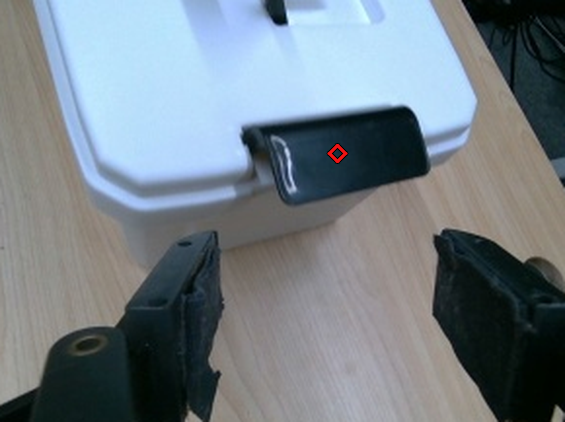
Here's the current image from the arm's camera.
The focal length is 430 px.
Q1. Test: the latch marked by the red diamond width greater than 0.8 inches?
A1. yes

